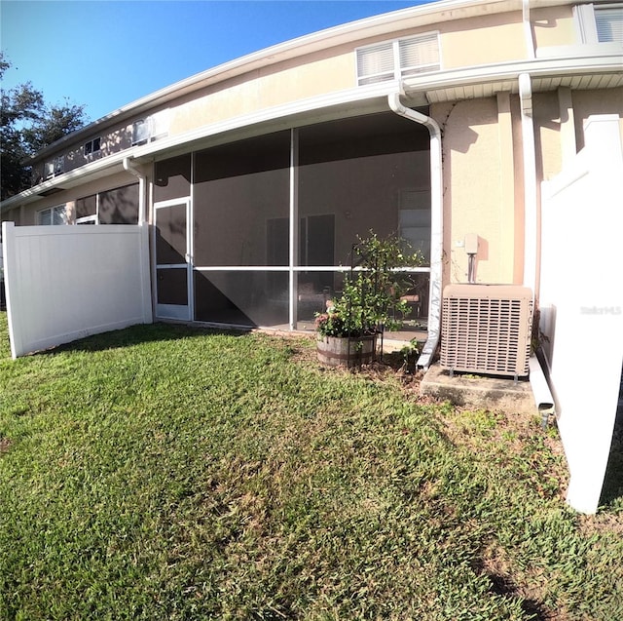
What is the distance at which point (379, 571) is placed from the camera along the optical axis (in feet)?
5.84

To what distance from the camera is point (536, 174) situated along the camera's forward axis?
4.43 m

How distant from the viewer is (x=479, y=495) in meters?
2.26

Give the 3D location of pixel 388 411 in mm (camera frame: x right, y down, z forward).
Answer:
(611, 800, 3100)

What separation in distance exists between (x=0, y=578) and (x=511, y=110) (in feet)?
18.7

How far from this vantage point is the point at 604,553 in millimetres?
1879

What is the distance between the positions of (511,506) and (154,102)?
884cm

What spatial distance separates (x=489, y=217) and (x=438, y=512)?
11.6 ft

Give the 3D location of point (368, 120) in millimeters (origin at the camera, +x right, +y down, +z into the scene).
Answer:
(731, -2437, 5039)

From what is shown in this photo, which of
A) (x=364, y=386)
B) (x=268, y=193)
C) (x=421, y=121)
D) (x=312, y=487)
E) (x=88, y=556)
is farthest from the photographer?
(x=268, y=193)

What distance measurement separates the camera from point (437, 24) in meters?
5.12

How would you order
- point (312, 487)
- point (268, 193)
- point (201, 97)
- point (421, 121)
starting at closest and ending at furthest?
point (312, 487)
point (421, 121)
point (268, 193)
point (201, 97)

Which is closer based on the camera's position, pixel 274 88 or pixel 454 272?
pixel 454 272

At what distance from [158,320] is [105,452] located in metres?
4.90

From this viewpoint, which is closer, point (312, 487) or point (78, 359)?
point (312, 487)

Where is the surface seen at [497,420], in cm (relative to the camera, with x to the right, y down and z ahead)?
(145, 86, 305)

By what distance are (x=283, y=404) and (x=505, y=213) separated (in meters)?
3.29

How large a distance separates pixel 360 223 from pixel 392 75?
221 cm

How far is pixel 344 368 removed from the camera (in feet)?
13.4

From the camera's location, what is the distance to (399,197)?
5047mm

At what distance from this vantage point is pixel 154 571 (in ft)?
5.89

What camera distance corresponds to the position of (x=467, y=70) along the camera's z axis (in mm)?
4125

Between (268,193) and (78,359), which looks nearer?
(78,359)
